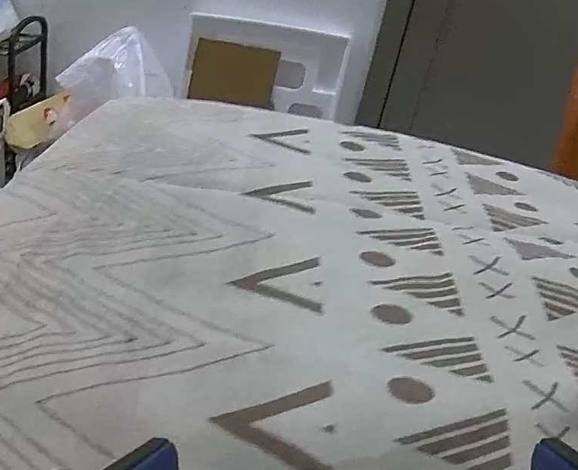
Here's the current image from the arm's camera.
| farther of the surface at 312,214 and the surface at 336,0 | surface at 336,0 |
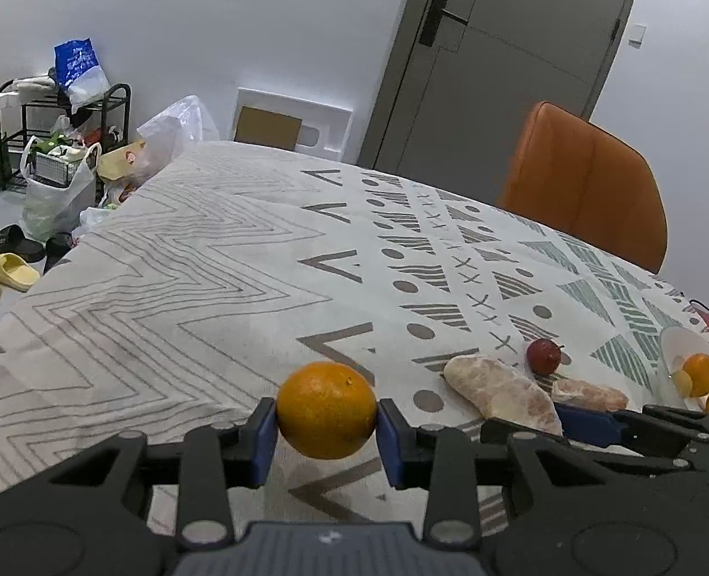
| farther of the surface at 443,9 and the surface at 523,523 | surface at 443,9 |
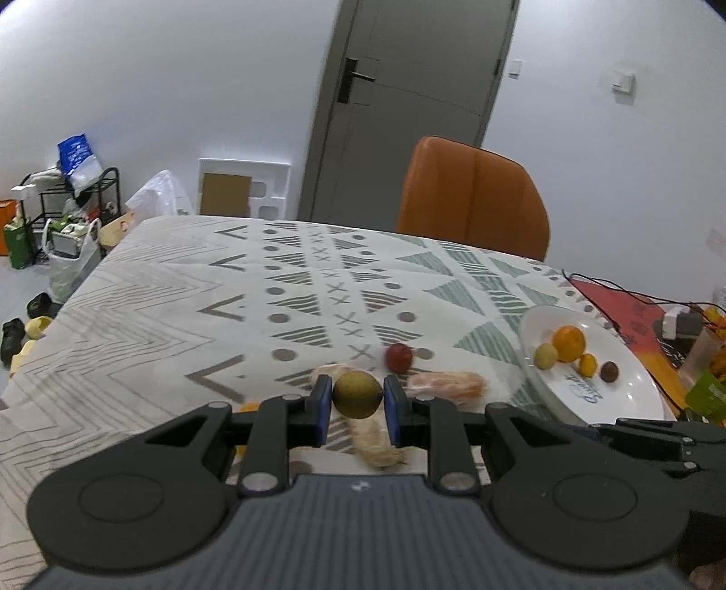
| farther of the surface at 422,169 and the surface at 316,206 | surface at 316,206 |
